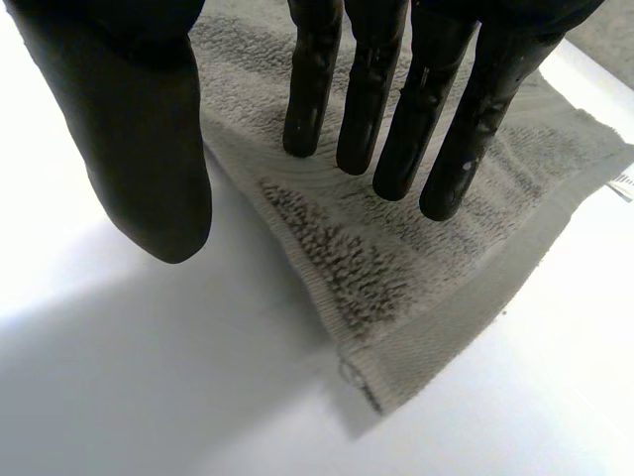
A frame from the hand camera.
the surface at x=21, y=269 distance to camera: 15.0 centimetres
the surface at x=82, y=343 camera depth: 14.4 centimetres
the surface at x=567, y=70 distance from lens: 52.6 centimetres
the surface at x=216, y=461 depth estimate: 14.0 centimetres
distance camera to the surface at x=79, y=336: 14.5 centimetres
